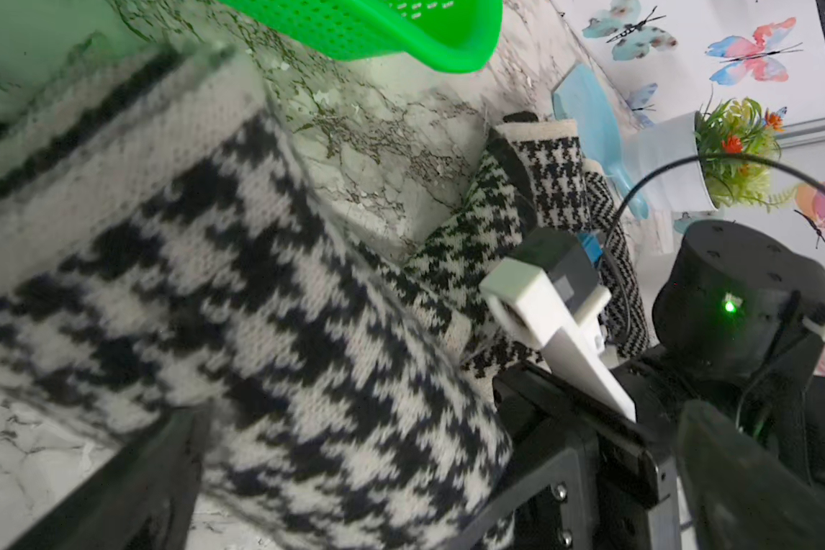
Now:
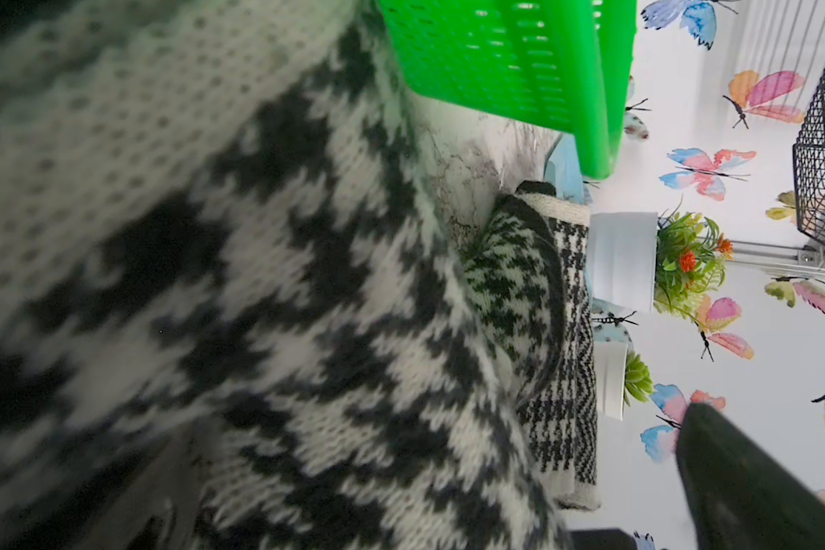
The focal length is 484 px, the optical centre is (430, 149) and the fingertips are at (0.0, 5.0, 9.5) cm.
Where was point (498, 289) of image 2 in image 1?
[468, 229]
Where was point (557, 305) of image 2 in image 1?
[529, 222]
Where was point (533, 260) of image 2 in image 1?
[503, 195]
